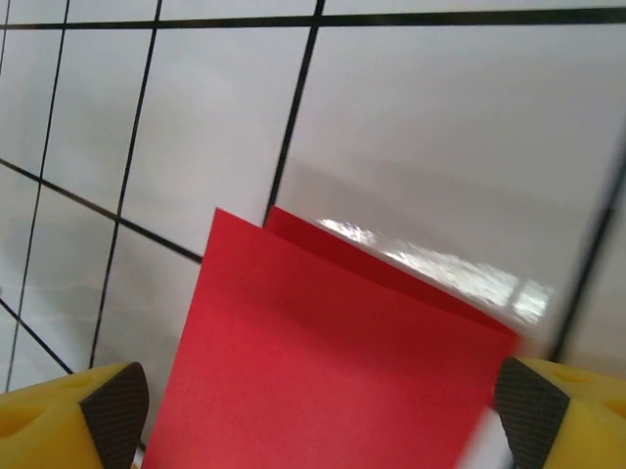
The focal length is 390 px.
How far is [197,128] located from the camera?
0.559 ft

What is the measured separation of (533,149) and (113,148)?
0.20 meters

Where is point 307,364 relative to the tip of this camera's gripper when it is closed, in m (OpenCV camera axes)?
(-0.004, 0.007, 0.035)

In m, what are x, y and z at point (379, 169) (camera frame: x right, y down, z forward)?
(0.021, -0.022, 0.122)

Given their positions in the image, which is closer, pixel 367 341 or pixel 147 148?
pixel 367 341

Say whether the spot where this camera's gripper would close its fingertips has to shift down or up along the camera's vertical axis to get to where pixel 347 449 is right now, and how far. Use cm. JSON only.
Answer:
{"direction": "down", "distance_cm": 3.1}

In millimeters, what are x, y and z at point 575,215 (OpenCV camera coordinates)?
(64, -6, 93)

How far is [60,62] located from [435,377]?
0.935 feet

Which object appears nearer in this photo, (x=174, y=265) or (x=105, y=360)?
(x=174, y=265)

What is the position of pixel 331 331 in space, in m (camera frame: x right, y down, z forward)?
(0.006, 0.030, 0.123)

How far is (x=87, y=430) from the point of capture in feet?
0.23

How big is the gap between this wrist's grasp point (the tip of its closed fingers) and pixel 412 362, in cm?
3.2

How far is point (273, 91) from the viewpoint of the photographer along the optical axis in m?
0.15

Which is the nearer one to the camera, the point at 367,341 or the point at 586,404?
the point at 586,404

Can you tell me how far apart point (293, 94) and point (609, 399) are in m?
0.12

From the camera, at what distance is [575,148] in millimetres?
93

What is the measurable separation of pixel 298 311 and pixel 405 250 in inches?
1.59

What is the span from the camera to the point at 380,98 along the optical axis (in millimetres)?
122

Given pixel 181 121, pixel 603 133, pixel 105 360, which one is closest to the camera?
pixel 603 133

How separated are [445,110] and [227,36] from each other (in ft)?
0.34

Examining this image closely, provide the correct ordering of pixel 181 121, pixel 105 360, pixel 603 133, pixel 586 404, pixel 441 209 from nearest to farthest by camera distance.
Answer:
pixel 586 404 < pixel 603 133 < pixel 441 209 < pixel 181 121 < pixel 105 360

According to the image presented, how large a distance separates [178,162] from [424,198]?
0.381 feet

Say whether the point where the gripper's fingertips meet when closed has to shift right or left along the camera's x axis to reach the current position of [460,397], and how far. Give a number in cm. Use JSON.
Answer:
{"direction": "right", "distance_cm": 3.9}

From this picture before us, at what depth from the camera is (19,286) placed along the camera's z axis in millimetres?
272

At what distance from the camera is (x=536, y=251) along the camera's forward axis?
0.320ft

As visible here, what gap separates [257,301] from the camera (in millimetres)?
138

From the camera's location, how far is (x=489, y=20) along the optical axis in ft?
0.34
